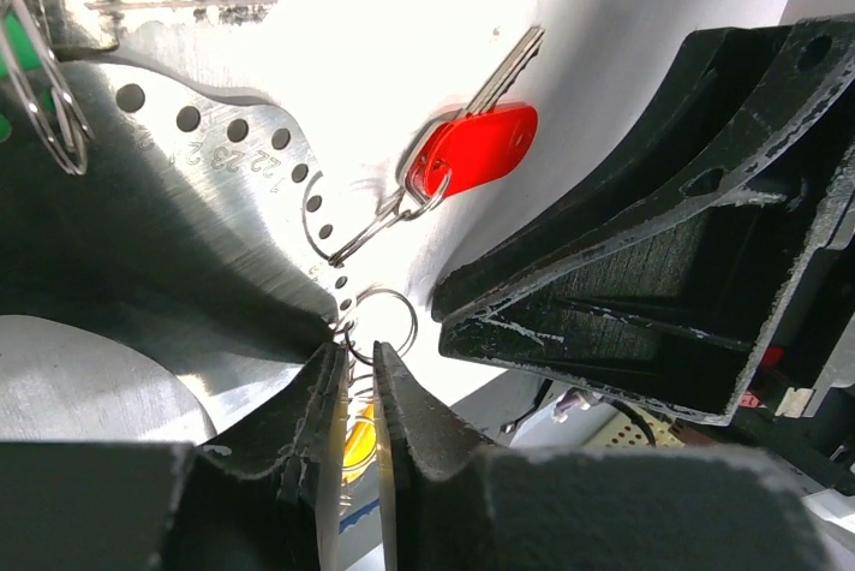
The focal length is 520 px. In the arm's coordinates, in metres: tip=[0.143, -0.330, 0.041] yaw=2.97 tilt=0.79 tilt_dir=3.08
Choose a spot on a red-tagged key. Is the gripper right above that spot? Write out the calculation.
Red-tagged key: at (477, 147)
Where the gripper would land: (332, 332)
Error right in the image ≈ 0.052 m
Error up in the image ≈ 0.042 m
Image right, in the arm's axes = (cos(yaw), sin(yaw)) = (cos(2.97), sin(2.97)) = (-0.985, 0.171)
Image up, in the arm's axes = (-sin(yaw), cos(yaw)) = (-0.171, -0.985)
Move = error right × image right + error up × image up = 0.052 × (-0.985, 0.171) + 0.042 × (-0.171, -0.985) = (-0.058, -0.032) m
New position = tip + move = (0.143, -0.330) + (-0.058, -0.032) = (0.085, -0.362) m
Length of the move = √((-0.058)² + (-0.032)²) = 0.066 m
Lined up (within 0.02 m)? 0.066 ≥ 0.02, so no
